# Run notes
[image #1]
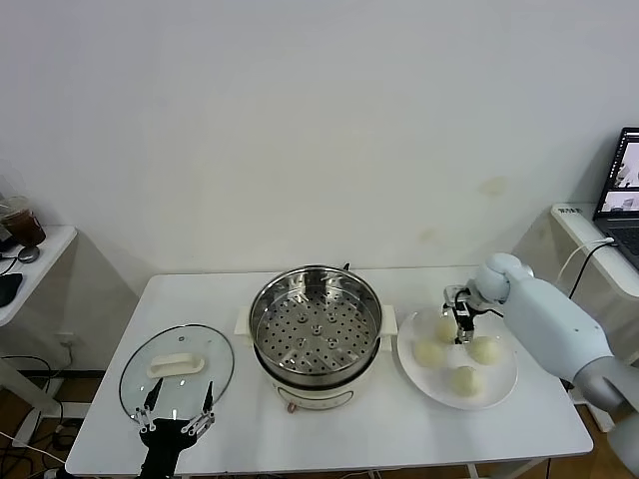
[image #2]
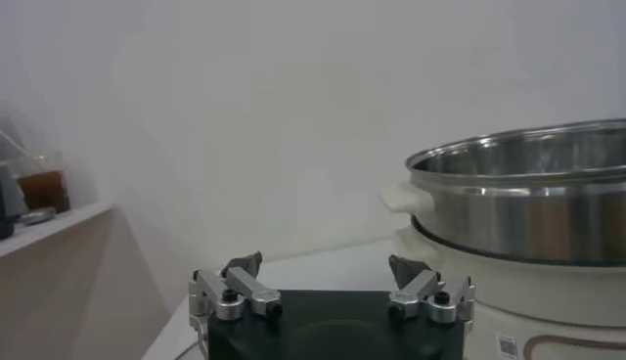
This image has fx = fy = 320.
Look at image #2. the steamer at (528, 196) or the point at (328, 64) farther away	the point at (328, 64)
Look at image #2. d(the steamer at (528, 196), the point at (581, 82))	23 inches
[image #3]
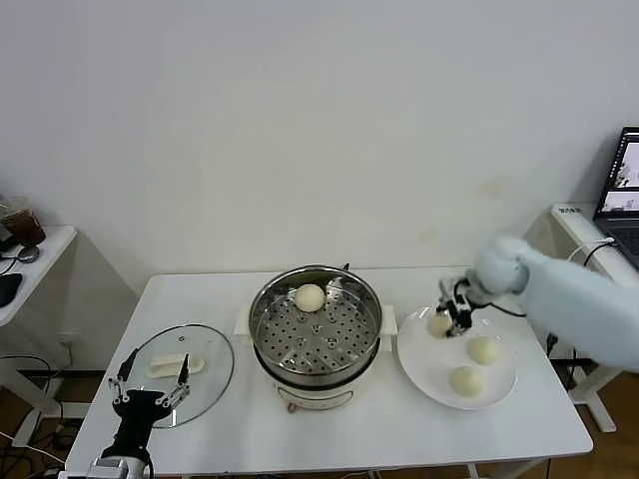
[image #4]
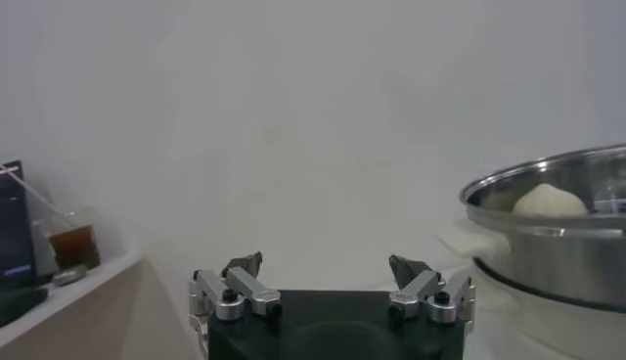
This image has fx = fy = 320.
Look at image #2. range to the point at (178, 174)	28 inches
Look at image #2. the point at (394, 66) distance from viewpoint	26 inches
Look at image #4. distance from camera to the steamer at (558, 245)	10 inches
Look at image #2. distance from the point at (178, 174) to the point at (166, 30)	12 inches
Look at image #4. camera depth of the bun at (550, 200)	16 inches
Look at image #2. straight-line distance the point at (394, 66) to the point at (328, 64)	5 inches
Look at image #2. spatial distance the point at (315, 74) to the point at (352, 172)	9 inches
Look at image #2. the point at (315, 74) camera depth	26 inches
